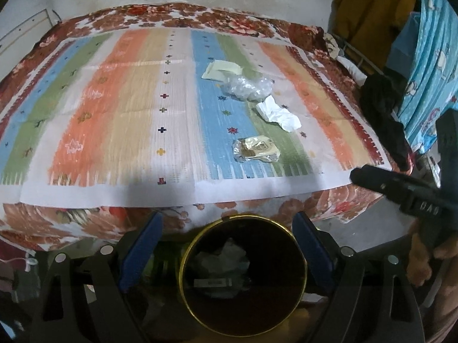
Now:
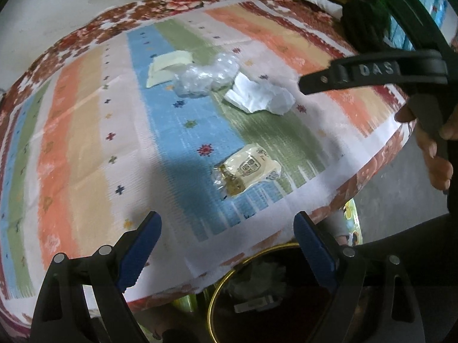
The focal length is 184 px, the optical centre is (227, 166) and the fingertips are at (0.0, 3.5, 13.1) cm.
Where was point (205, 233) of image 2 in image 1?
[217, 175]
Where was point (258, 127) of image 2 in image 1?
[270, 132]
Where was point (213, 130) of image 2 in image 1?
[240, 122]
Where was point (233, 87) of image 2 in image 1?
[263, 103]
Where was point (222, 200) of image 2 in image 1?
[235, 161]
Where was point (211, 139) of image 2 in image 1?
[238, 126]
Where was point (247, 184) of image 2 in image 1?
[257, 154]
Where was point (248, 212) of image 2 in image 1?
[249, 174]
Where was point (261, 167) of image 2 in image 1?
[268, 148]
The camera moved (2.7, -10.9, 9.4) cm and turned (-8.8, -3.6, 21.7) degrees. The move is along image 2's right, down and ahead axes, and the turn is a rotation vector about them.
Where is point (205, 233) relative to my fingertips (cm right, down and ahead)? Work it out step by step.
Match in image 1: (217, 175)
Lens distortion: small
With the camera's turn undone = (217, 175) rotated by (8.8, 3.6, -21.7) degrees = (227, 148)
Shift in y = 148 - 233 = -85 px
Pixels from centre = 148 - 166 = -18 px
Depth = (focal length * move down - pixels from centre * move ahead) / shift = (184 * (-10.9) - (-18) * 9.4) / (-85) = (-2005.6 - (-169.2)) / (-85) = -1836.4 / (-85) = 21.6 cm
Right of the camera: about -2.7 cm
Down from the camera: about 8.3 cm
From the fingertips = (right, down, depth) - fingertips = (-2.7, 8.3, 21.6) - (0.0, 3.5, 13.1) = (-2.7, 4.8, 8.5) cm
Between the fingers? no
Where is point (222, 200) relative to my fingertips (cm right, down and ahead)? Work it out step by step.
Match in image 1: (235, 161)
Lens distortion: small
With the camera's turn undone = (235, 161) rotated by (8.8, 3.6, -21.7) degrees = (239, 128)
Shift in y = 128 - 200 = -72 px
Pixels from centre = 128 - 166 = -38 px
Depth = (focal length * move down - pixels from centre * move ahead) / shift = (184 * (-10.9) - (-38) * 9.4) / (-72) = (-2005.6 - (-357.2)) / (-72) = -1648.4 / (-72) = 22.9 cm
Right of the camera = (x - centre x) * depth / focal length = (222 - 227) * 22.9 / 184 = -0.6 cm
Down from the camera = (y - centre y) * depth / focal length = (200 - 166) * 22.9 / 184 = 4.2 cm
From the fingertips = (right, down, depth) - fingertips = (-0.6, 4.2, 22.9) - (0.0, 3.5, 13.1) = (-0.6, 0.7, 9.8) cm
Between the fingers? no
